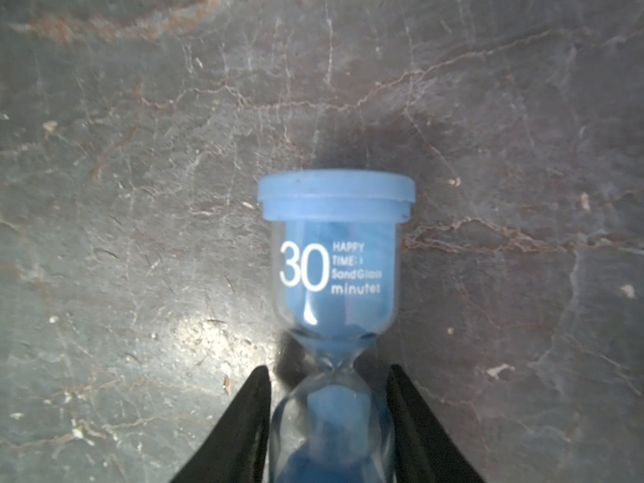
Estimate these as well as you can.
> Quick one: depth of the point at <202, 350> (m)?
0.113 m
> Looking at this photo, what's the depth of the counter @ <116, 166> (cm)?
11.6 cm
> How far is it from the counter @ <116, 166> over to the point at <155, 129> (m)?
0.023 m
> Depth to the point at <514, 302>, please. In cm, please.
9.0 cm
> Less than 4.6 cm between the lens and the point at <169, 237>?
No
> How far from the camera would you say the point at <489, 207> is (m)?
0.090 m
